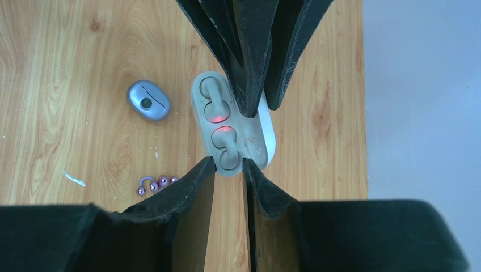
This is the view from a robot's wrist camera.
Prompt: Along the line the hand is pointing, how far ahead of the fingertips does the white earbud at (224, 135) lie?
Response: I'd say 0.4 inches.

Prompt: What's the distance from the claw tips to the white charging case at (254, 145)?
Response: It measures 0.8 inches.

